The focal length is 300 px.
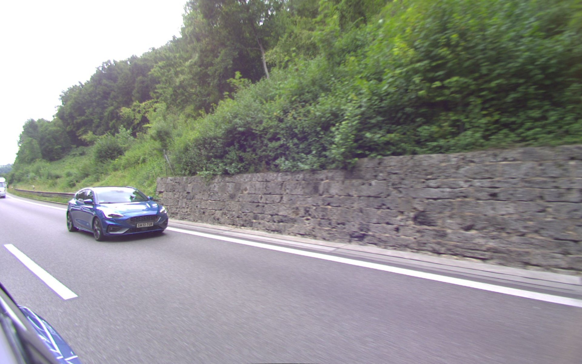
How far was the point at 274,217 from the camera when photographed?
28.2 feet

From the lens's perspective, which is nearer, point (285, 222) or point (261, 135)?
point (285, 222)

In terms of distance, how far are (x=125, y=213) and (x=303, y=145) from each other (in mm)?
6014

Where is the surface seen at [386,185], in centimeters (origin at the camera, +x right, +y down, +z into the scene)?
(220, 9, 668)

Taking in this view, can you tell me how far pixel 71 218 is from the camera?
373 inches

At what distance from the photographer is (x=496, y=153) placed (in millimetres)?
5527

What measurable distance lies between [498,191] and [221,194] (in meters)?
7.94

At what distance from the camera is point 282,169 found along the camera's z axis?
9.46 metres

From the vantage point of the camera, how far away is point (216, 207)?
10.5 m

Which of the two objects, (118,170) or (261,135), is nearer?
(261,135)

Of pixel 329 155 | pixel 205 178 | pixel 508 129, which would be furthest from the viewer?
pixel 205 178

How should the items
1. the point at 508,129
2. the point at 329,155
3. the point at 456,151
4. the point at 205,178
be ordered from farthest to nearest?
the point at 205,178 > the point at 329,155 > the point at 456,151 > the point at 508,129

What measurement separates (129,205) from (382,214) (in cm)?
775

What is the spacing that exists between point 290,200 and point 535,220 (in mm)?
5280

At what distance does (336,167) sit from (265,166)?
264 centimetres

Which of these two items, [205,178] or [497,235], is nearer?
[497,235]

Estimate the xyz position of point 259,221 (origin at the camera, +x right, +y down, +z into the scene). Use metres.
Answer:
(-0.78, 1.17, 8.92)

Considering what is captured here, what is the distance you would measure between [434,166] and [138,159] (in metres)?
25.5

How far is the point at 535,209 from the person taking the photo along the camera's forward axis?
194 inches

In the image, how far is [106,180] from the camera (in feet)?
86.0

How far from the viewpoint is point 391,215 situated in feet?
21.1

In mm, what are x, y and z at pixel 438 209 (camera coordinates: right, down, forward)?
(2960, 538, 5874)

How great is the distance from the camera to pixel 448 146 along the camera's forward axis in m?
6.52
